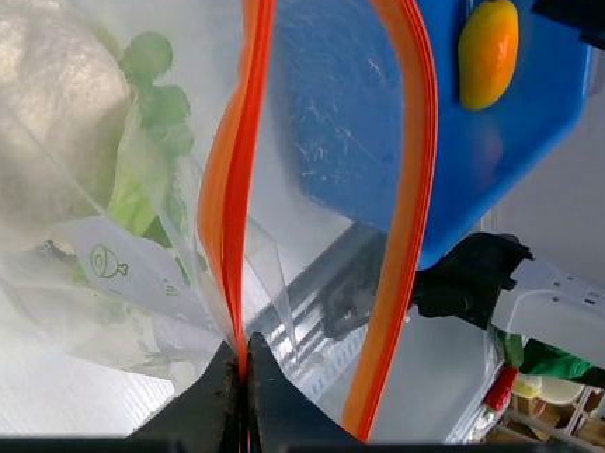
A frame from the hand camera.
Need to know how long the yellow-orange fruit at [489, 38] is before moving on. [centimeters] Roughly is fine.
Looks like 11 centimeters.

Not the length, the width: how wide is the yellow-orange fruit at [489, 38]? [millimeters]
Something like 64 millimeters.

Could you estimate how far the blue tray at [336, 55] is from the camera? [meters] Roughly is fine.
0.40 meters or so.

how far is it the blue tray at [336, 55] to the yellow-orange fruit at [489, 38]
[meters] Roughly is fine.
Somewhere around 0.30 meters.

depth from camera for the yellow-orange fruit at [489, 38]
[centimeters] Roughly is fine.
60 centimeters.

